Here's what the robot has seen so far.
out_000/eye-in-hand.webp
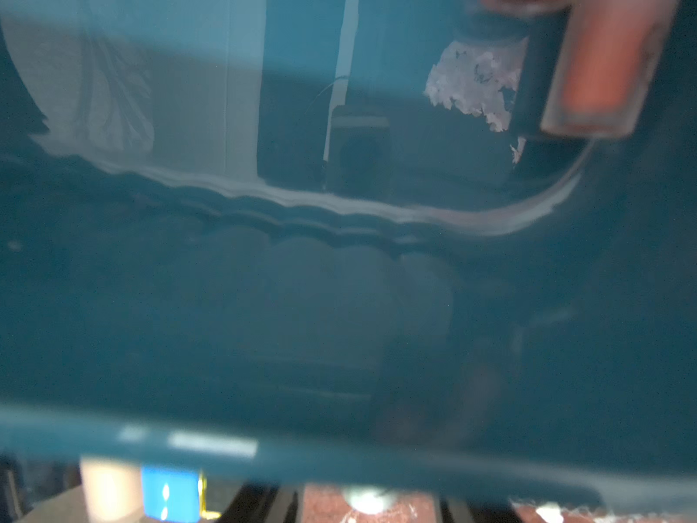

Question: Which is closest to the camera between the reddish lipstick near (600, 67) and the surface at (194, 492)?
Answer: The reddish lipstick near (600, 67)

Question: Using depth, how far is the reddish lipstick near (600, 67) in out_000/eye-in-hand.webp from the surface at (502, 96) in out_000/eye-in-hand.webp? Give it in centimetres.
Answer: 2.0 centimetres

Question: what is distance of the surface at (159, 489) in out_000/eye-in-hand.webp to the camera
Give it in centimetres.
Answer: 9.9 centimetres

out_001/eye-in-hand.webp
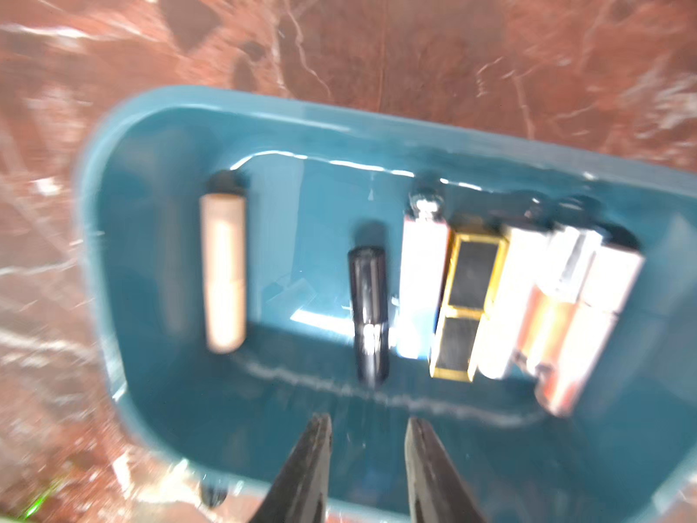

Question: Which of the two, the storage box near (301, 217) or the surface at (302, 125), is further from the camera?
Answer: The storage box near (301, 217)

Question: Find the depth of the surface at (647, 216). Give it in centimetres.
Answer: 12.3 centimetres

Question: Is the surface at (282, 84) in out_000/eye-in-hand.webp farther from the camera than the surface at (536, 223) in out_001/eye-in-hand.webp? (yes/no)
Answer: No

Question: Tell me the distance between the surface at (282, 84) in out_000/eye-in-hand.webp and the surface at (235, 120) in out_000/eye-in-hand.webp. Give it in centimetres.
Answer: 1.5 centimetres

